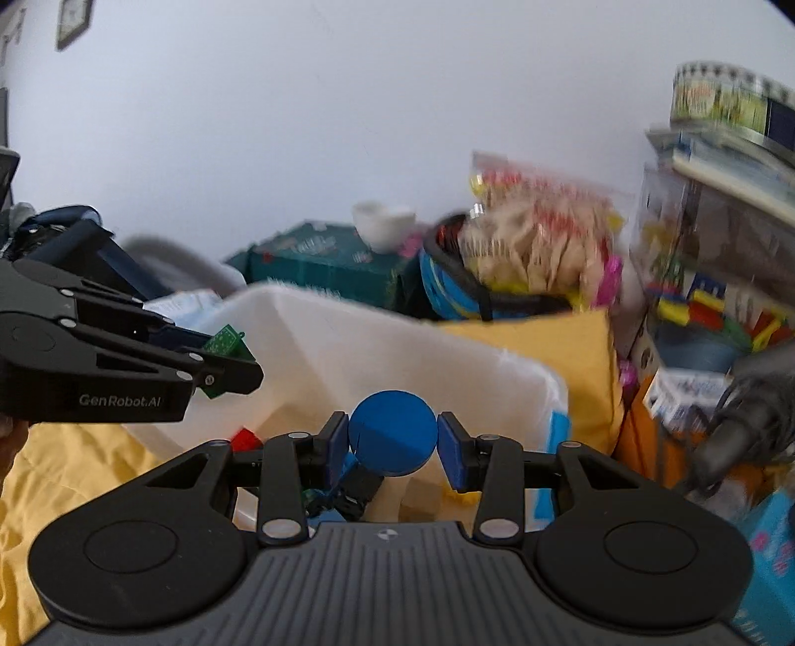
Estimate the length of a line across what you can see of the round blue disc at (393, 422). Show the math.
Physical size ≈ 3.1 cm
Endpoints: (393, 390), (393, 476)
Apparent size = 476 - 390 = 86 px
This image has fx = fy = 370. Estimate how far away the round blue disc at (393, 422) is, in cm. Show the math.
Distance from the camera = focal length × physical size / apparent size = 370 × 3.1 / 86 = 13.3 cm
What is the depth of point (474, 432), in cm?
29.6
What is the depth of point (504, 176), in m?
0.54
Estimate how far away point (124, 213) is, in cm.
91.1
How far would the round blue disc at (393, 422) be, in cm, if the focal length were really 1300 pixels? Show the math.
Distance from the camera = focal length × physical size / apparent size = 1300 × 3.1 / 86 = 46.9 cm
